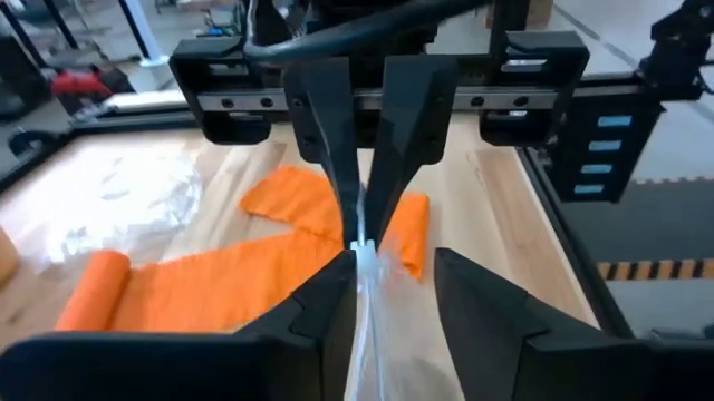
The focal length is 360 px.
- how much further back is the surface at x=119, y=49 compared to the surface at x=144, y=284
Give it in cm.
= 348.6
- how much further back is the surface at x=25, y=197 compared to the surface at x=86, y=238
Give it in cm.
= 8.8
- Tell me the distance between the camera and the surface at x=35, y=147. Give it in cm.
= 60.1
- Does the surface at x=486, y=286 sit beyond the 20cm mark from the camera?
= no
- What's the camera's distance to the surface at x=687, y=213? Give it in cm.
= 137.8
